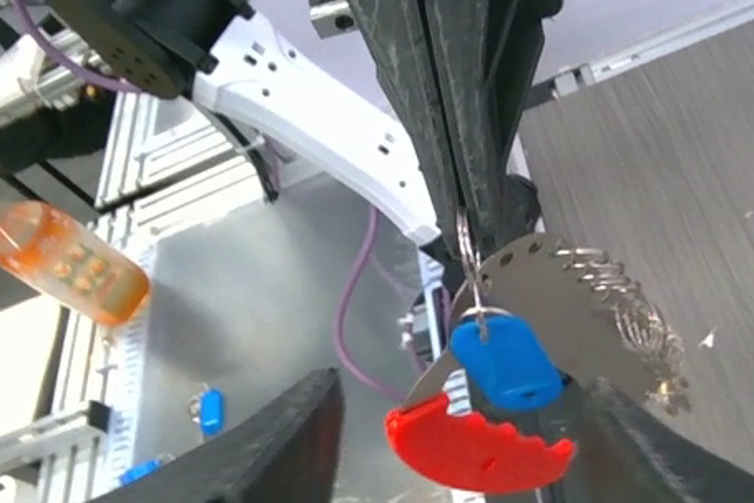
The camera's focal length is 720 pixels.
1. Which of the red tag seen at <472, 454> or the bottle seen at <42, 244> could the wrist camera touch with a longer straight move?
the bottle
2. Would a gripper entering from the right border of the photo reach the bottle seen at <42, 244> sooner than one entering from the left border?
no
3. Compared with the blue-tagged key seen at <497, 349>, is the bottle seen at <42, 244> the object that calls for a narrower grip from the robot hand?
no
4. If you wanted to hide one of these under the other, which would go underneath, the blue-tagged key seen at <497, 349> or the bottle seen at <42, 244>?
the blue-tagged key
5. To check whether a tray fits between them, you run a ruler from the bottle seen at <42, 244> toward the red tag seen at <472, 454>. Which way in the picture does it point, right or left?
right
6. Scanning the photo from top to bottom, which of the red tag seen at <472, 454> or the blue-tagged key seen at <497, 349> would you reach first?
the blue-tagged key
